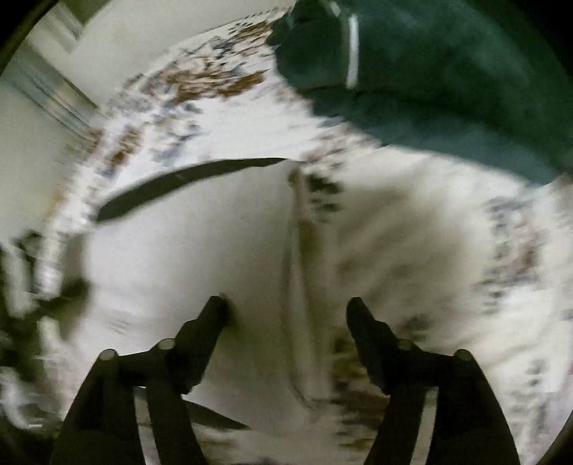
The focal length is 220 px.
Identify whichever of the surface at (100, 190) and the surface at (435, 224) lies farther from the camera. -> surface at (100, 190)
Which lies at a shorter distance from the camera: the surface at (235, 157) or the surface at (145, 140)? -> surface at (235, 157)
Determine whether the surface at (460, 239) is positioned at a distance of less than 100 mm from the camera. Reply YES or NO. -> NO
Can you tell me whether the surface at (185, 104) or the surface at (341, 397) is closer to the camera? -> surface at (341, 397)
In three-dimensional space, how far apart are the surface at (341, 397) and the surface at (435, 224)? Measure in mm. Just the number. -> 215
